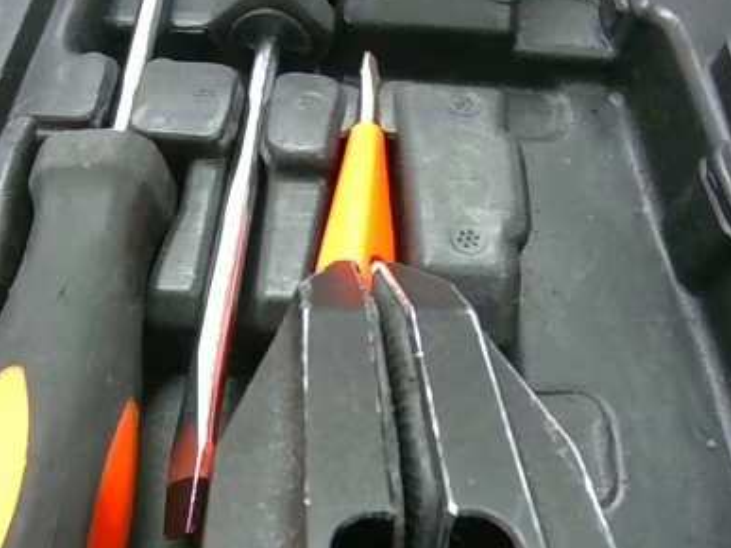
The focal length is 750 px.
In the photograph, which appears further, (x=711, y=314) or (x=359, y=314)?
(x=711, y=314)

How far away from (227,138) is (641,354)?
3.11 inches

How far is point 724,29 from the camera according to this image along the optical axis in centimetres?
14.7

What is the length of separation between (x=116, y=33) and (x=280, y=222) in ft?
0.193

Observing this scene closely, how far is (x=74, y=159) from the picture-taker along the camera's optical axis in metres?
0.113

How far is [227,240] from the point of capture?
11.5cm

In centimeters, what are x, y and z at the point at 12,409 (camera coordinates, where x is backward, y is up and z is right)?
(-8.4, -1.6, -4.1)

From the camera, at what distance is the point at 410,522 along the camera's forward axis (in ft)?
0.201

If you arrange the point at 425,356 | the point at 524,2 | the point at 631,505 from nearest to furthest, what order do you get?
the point at 425,356 < the point at 631,505 < the point at 524,2

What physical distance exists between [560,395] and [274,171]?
0.197ft

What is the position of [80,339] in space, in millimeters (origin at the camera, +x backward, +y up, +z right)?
(-92, -8, -36)

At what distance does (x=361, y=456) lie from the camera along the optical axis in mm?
61

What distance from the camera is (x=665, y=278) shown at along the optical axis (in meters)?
0.136

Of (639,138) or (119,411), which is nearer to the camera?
(119,411)

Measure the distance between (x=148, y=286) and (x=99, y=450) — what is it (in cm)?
3.1

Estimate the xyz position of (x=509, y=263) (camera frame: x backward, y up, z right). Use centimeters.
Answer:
(-11.6, 0.1, 2.2)

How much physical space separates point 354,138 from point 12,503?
0.260 feet

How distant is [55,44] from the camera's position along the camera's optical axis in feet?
0.437

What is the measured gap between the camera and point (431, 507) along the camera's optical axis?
0.195ft

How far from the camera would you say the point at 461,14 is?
151 mm

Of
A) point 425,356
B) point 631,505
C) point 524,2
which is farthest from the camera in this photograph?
point 524,2

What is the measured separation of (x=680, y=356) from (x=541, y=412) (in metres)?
0.072
